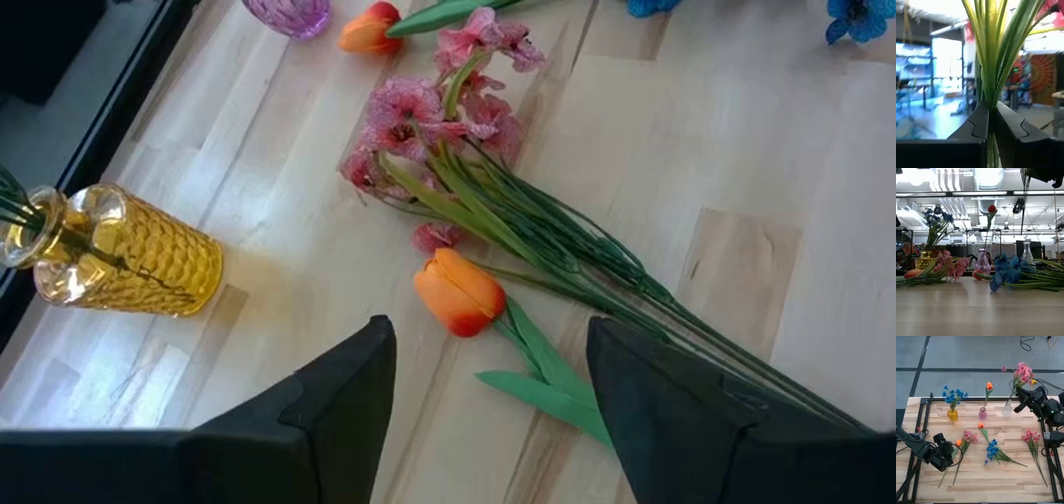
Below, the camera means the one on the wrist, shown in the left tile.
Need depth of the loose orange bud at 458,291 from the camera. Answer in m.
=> 0.220 metres
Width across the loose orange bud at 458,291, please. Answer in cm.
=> 4.3 centimetres
